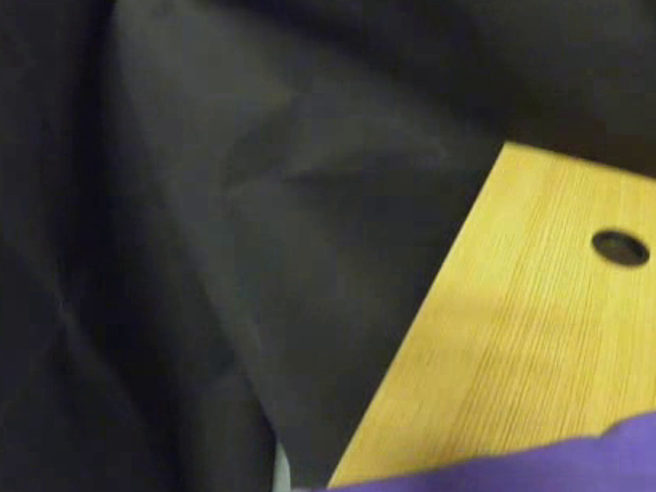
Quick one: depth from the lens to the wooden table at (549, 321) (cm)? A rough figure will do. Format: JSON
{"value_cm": 38}
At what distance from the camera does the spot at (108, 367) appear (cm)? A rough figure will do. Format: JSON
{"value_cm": 63}
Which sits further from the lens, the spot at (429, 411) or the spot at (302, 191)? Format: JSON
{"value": "spot at (302, 191)"}
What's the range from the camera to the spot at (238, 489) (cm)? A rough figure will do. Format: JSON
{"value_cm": 73}
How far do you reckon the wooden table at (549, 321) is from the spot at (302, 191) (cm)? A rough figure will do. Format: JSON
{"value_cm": 39}
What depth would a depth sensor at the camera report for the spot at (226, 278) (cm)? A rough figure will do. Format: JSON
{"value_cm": 73}
